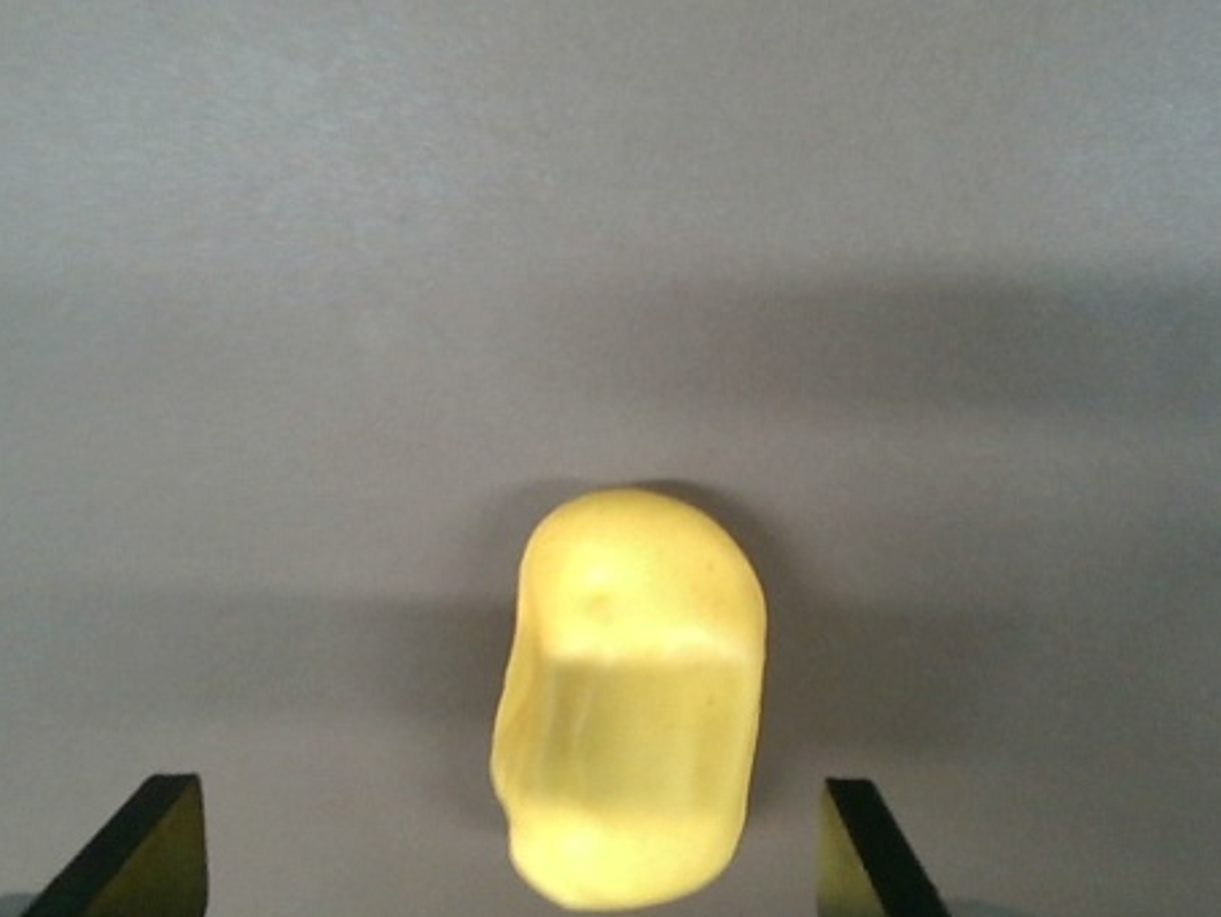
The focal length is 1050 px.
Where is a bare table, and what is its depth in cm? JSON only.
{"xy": [571, 116], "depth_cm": 23.4}
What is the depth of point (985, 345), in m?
0.23
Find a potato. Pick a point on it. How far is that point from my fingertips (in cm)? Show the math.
Where the fingertips would meet: pixel (512, 846), depth ~ 16.4 cm
Potato: pixel (630, 697), depth ~ 21.6 cm
Forward = object depth - fingertip depth = 21.6 - 16.4 = 5.2 cm
Right of the fingertips ~ 2.1 cm
Down from the fingertips ~ -1.1 cm
Total distance = sqrt(forward**2 + right**2 + down**2) = sqrt(5.2**2 + 2.1**2 + (-1.1)**2) = 5.7 cm
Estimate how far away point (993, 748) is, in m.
0.25
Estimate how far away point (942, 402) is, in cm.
23.6
